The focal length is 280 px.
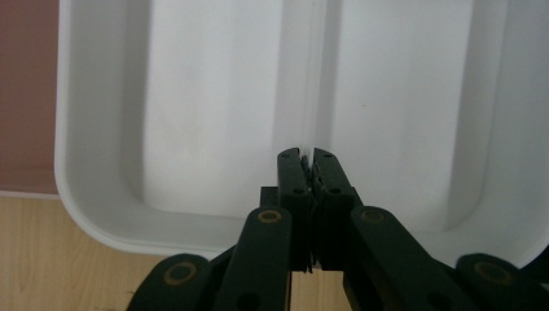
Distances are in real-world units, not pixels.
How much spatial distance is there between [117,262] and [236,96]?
0.21 metres

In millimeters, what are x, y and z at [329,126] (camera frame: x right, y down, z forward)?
(37, -20, 191)

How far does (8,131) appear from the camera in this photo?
266mm

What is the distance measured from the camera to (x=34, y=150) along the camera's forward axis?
268mm

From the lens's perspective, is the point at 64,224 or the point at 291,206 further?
the point at 64,224

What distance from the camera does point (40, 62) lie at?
0.26 metres

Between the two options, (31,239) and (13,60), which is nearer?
(13,60)

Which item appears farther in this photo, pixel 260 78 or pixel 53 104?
pixel 53 104

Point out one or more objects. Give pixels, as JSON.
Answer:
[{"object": "white box", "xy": [194, 117]}]

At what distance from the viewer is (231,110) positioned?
0.19 metres

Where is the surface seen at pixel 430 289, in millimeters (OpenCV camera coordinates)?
(28, 24, 51)

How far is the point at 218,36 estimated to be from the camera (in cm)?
19.1

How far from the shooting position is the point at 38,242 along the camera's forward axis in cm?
28.5

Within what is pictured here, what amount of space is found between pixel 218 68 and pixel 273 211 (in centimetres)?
14.3

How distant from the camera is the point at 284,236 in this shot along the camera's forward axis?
67 mm

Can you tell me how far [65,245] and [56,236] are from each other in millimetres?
13

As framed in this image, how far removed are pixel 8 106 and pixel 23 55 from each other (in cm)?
5.1

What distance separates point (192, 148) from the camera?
19.3 cm
